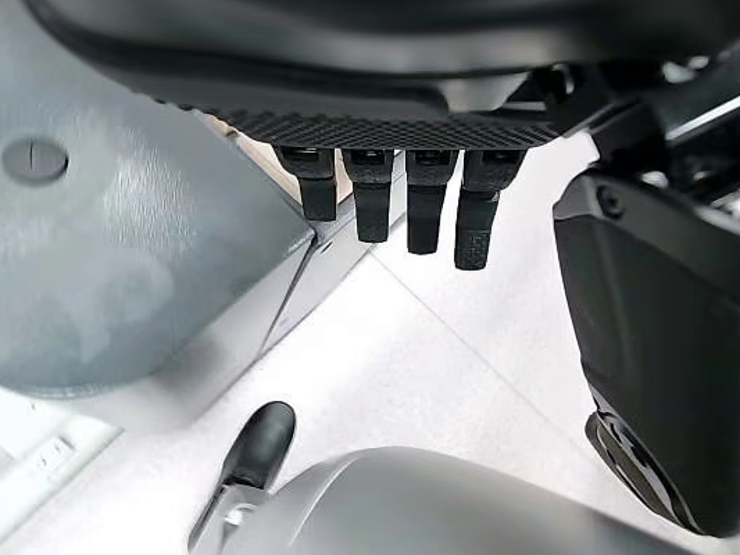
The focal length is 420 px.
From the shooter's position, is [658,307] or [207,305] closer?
[658,307]

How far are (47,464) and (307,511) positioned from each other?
0.469 m

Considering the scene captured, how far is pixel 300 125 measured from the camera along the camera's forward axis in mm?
75

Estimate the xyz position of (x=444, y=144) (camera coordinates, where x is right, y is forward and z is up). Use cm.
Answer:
(1.6, 8.8, 2.8)

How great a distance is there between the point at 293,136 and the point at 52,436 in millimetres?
560

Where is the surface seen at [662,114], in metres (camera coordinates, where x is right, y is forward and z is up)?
(0.043, 0.060, 0.024)

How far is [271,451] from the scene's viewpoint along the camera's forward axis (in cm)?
51.7

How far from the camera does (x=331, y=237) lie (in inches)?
9.86

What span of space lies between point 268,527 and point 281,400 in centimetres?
42.9

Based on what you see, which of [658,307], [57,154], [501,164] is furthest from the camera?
[57,154]

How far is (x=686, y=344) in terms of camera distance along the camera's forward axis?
6.2 centimetres

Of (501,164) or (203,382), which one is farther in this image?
(203,382)

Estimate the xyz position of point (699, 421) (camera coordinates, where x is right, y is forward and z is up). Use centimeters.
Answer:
(5.3, 6.6, -2.3)

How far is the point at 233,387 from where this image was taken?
0.566 metres

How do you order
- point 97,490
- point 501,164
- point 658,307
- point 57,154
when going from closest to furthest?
point 658,307
point 501,164
point 57,154
point 97,490

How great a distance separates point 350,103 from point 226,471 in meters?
0.552

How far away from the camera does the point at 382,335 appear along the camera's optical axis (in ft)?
2.113

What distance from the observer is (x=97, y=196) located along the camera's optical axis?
17.5 centimetres

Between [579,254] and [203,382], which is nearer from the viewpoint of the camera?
[579,254]

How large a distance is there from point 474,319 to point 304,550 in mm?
603

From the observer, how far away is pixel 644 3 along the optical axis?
4.5 centimetres

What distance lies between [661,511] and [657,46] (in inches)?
3.63

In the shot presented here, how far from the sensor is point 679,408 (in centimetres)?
6.8
